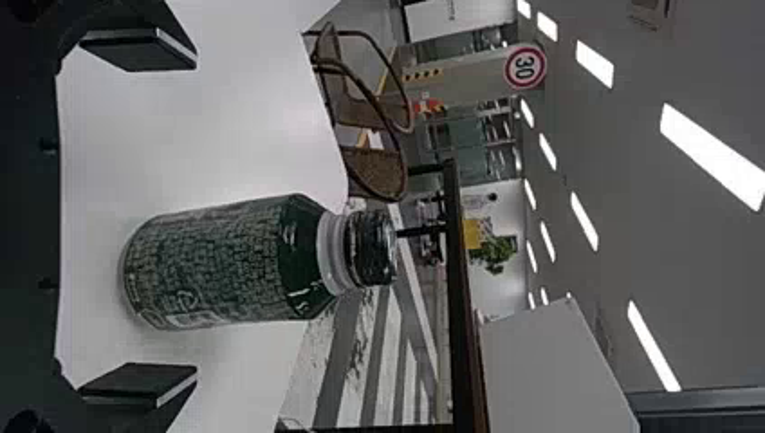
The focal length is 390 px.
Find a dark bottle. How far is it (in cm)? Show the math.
Position in the image: (257, 260)
Opposite edges: (123, 274), (396, 247)
Span in pixels = sqrt((396 - 123)^2 + (274 - 247)^2) = 274 px
Physical span: about 13.4 cm
Depth = focal length * physical span / span in pixels = 390 * 13.4 / 274 = 19.1 cm
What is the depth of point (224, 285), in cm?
18.1
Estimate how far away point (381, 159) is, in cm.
156.6
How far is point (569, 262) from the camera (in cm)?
678.2
